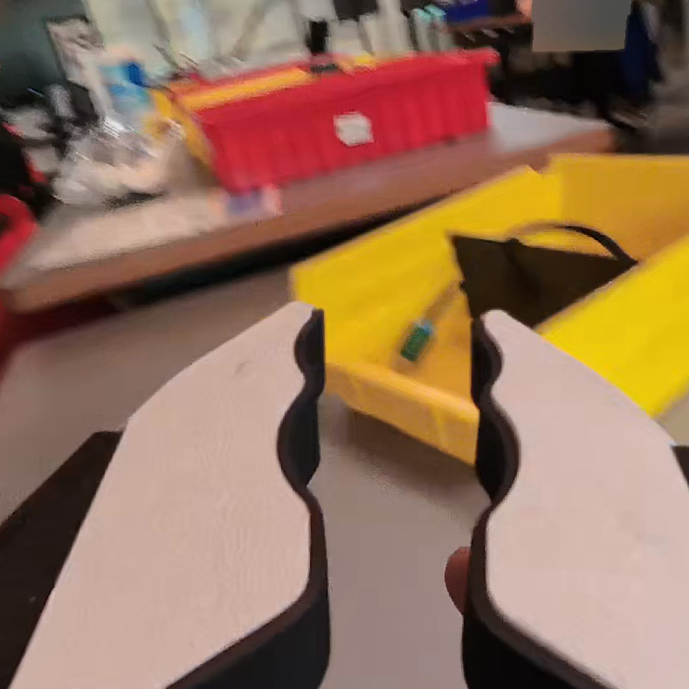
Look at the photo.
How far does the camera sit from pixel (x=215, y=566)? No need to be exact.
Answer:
8 centimetres
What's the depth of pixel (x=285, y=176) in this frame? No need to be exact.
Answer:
97 centimetres
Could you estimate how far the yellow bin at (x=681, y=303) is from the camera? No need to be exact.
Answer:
38 centimetres
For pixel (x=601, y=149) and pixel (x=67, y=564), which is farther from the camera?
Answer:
pixel (x=601, y=149)
